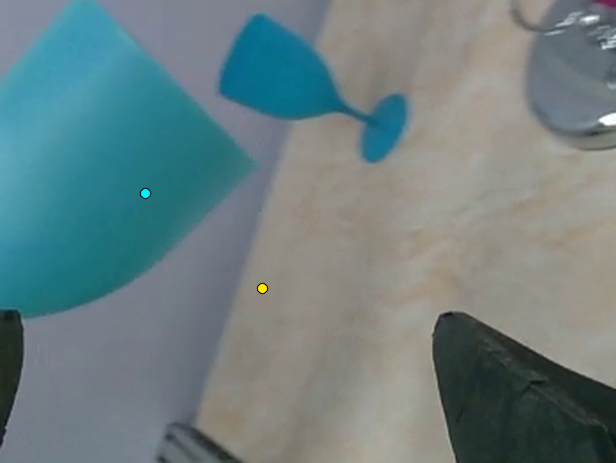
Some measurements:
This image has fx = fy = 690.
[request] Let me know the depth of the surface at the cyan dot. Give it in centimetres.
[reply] 20.5
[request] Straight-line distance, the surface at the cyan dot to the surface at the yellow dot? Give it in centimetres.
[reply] 59.6
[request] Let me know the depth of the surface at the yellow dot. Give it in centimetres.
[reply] 79.6
